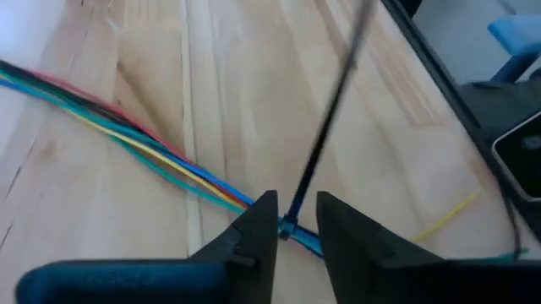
Operator: Work out how far pixel (194, 20) is from the camera's viewpoint. [cm]
Robot: 23.8 cm
Operator: Is pixel (234, 162) set back farther from the camera than pixel (287, 102)?
Robot: No
Operator: How far is pixel (418, 174) from where the picture was taken in cm?
Robot: 18.3 cm
